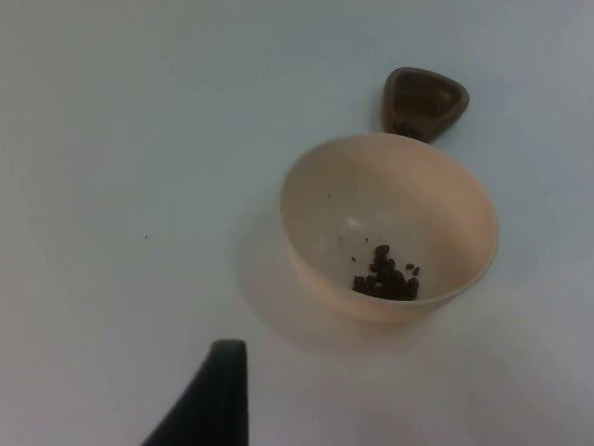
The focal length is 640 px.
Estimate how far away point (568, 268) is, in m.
0.483
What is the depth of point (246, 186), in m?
0.523
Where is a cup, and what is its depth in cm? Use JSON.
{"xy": [423, 101], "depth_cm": 58.3}
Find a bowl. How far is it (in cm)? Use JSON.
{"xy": [387, 227], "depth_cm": 49.6}
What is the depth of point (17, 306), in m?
0.440
